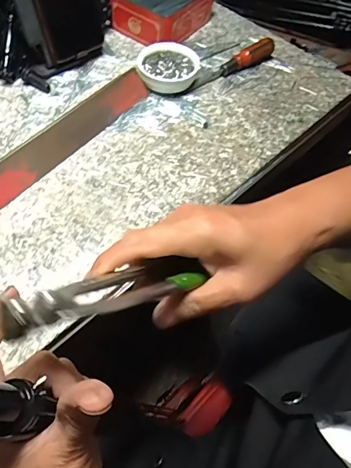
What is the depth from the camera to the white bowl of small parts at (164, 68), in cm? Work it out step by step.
Edge pixels: (135, 67), (200, 67)
Physical size parallel to the image plane ≈ 7.8 cm
Size in pixels = 200 - 135 = 65 px
Focal length ≈ 390 px
Distance from the camera = focal length · physical size / size in pixels = 390 · 7.8 / 65 = 46.8 cm
